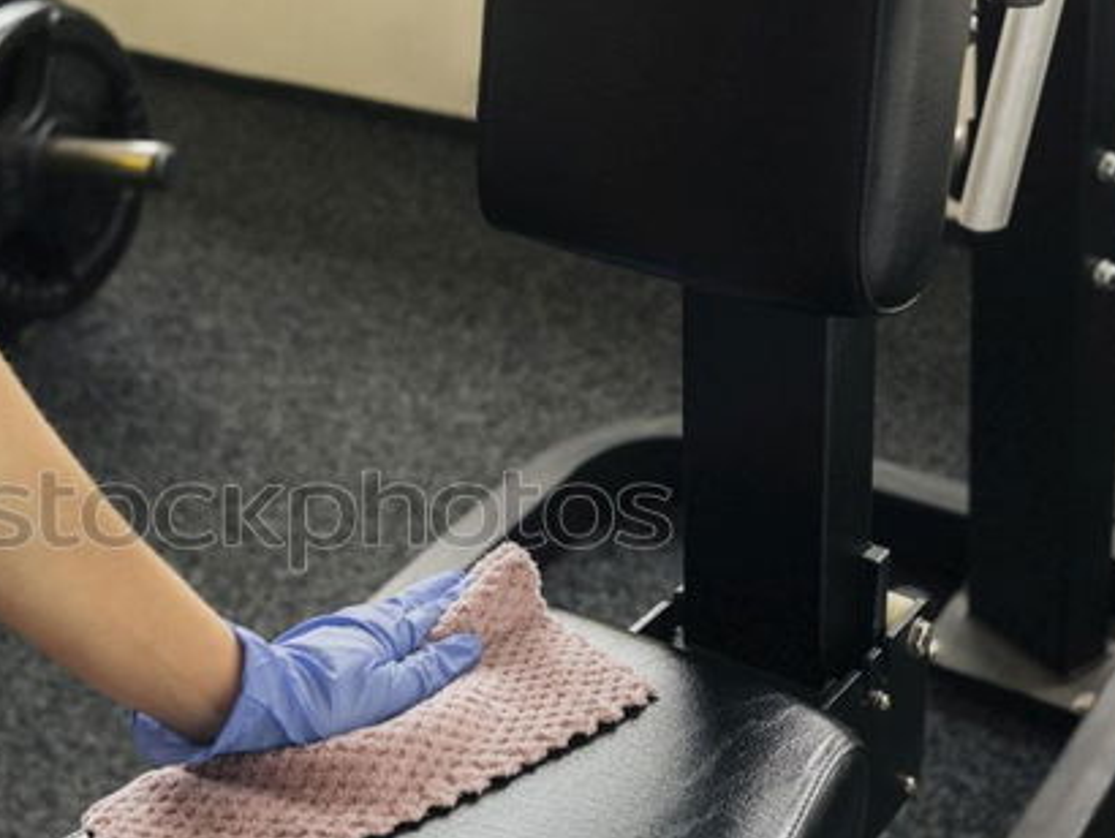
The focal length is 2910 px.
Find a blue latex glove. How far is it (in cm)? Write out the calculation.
Location: (330, 676)
Edges: (142, 755), (471, 635)
Apparent size = √((471 - 142)² + (755 - 635)²) = 350 px
Real size ≈ 17.4 cm
Distance = focal length · real size / apparent size = 2910 · 17.4 / 350 = 144.7 cm
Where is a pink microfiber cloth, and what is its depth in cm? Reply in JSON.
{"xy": [373, 763], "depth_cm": 139.8}
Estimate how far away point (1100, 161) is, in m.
1.783
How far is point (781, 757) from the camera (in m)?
1.403
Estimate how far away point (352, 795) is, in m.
1.383
